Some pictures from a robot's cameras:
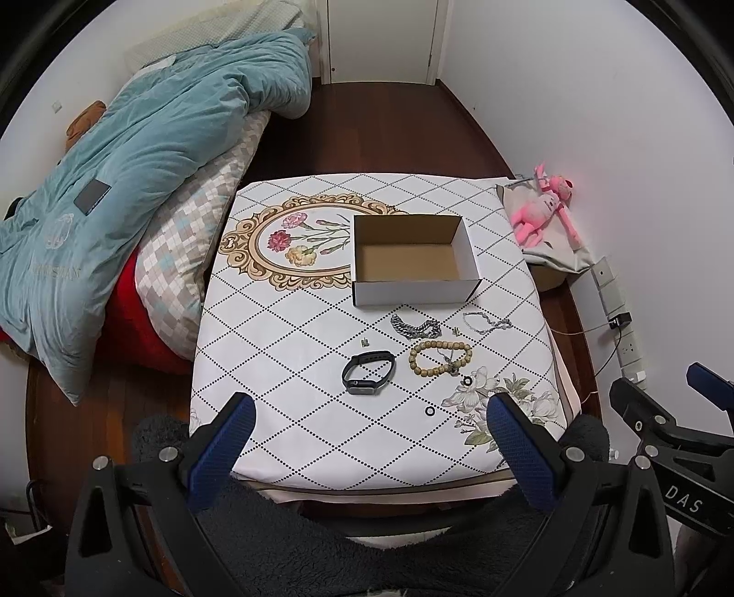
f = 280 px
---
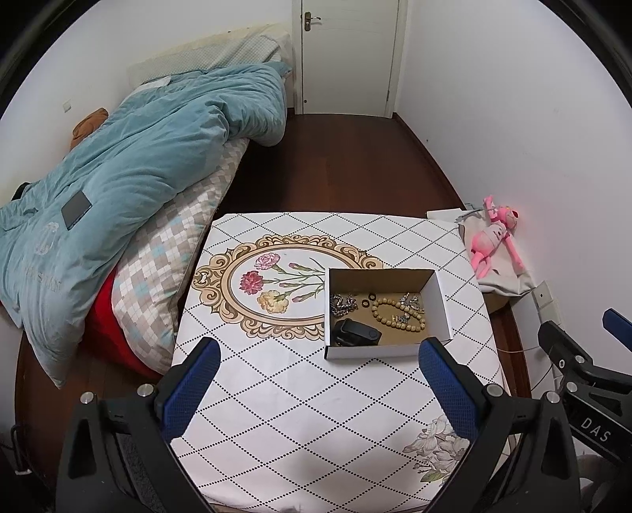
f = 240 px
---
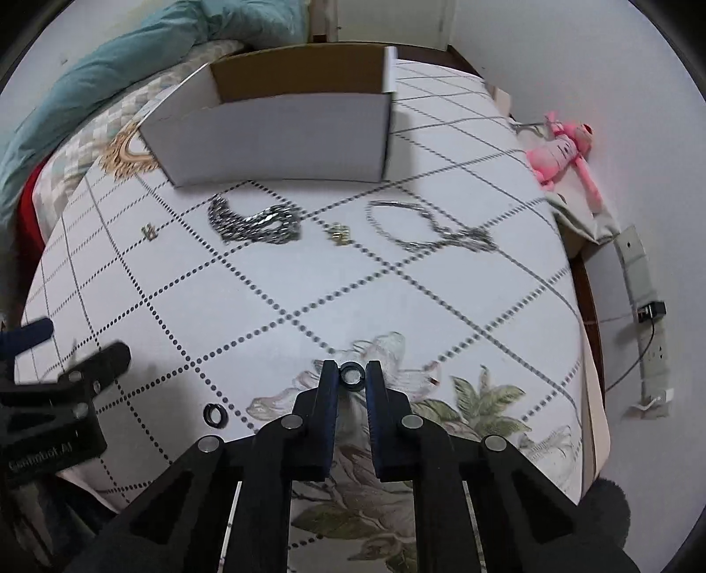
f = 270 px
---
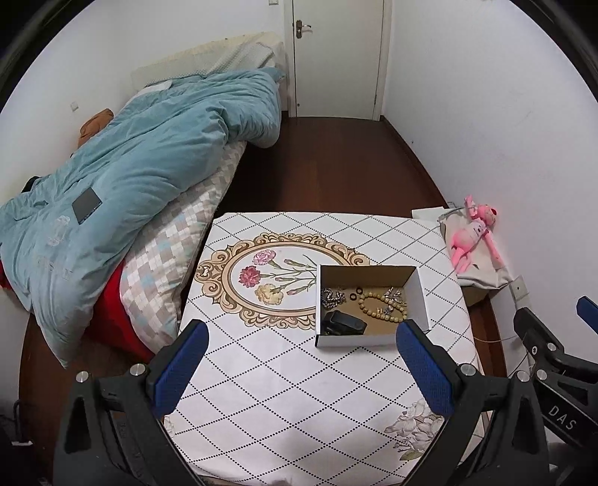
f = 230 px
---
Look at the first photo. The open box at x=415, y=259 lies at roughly 44.9 centimetres from the camera.
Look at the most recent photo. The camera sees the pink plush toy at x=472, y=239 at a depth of 73.2 centimetres.
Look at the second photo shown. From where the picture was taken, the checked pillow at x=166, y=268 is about 41.0 centimetres away.
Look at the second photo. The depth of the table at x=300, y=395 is 31.1 centimetres.
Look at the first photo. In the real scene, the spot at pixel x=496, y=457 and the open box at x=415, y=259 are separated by 32.7 centimetres, point to point.
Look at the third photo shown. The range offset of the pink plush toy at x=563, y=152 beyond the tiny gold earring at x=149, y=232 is 30.1 centimetres.
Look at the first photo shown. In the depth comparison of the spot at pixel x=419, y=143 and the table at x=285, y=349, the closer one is the table at x=285, y=349.
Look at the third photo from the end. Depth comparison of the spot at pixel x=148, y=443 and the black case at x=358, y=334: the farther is the black case at x=358, y=334.
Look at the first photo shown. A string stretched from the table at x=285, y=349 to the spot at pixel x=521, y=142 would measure 129.6 centimetres.
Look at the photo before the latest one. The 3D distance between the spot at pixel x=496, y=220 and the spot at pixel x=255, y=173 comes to 17.3 centimetres.
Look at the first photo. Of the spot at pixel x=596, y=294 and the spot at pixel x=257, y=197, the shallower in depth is the spot at pixel x=257, y=197.
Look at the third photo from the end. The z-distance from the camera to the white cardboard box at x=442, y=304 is 32.0 centimetres.
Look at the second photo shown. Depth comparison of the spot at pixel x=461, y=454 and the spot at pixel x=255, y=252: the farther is the spot at pixel x=255, y=252.
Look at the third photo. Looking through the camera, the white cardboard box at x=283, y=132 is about 13.7 centimetres away.
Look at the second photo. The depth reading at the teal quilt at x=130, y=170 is 35.8 centimetres.
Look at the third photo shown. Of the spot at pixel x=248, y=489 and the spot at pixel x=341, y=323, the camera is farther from the spot at pixel x=341, y=323.
